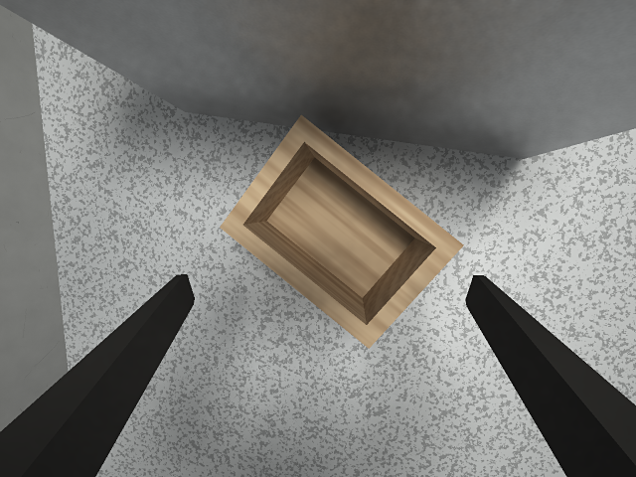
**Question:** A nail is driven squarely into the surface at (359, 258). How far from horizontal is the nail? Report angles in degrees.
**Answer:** 90

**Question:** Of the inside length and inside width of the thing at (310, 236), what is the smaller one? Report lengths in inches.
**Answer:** 2.0

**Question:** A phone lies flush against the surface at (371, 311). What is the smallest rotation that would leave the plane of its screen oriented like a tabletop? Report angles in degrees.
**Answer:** 89

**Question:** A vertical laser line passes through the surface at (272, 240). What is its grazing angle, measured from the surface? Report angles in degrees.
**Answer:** 0

